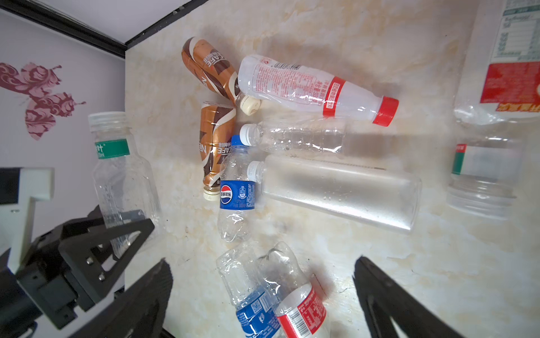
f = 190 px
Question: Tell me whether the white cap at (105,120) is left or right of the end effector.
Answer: left

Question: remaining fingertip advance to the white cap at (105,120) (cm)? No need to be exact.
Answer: 14 cm

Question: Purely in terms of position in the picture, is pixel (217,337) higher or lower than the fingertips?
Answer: lower

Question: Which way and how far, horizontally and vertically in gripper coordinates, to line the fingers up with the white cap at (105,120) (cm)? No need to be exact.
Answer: 17 cm left / 3 cm up

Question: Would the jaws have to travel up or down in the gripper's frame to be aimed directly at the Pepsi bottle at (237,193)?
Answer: down

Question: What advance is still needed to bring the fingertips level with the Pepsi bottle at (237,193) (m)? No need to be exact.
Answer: 0.17 m

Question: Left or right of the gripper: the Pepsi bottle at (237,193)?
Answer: left

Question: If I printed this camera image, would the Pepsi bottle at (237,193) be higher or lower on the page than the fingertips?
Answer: higher

